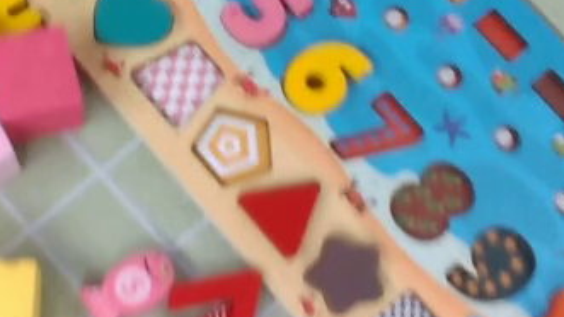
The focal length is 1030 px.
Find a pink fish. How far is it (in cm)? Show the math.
Position in the image: (142, 280)
Opposite edges: (92, 314), (170, 262)
Apparent size = √((170 - 92)² + (314 - 262)²) = 94 px
True size ≈ 4.0 cm
Distance = focal length · true size / apparent size = 1030 · 4.0 / 94 = 43.8 cm
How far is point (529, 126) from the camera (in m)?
0.48
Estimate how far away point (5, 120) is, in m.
0.43
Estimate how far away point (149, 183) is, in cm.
46.1
